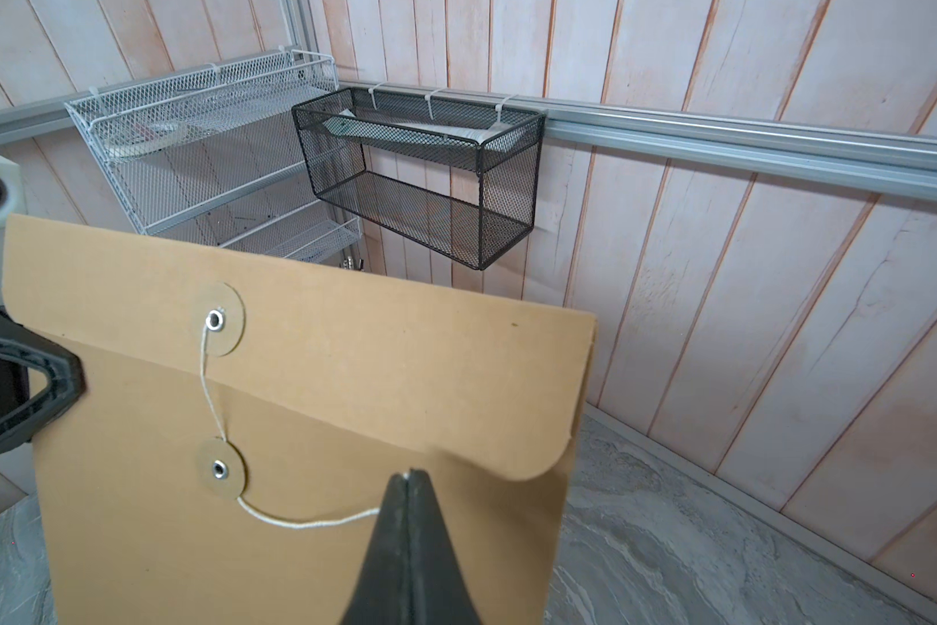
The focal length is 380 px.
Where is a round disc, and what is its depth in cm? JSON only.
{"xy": [218, 461], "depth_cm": 14.5}
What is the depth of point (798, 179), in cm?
33.7
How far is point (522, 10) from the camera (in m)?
0.42
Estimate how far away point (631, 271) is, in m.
0.47
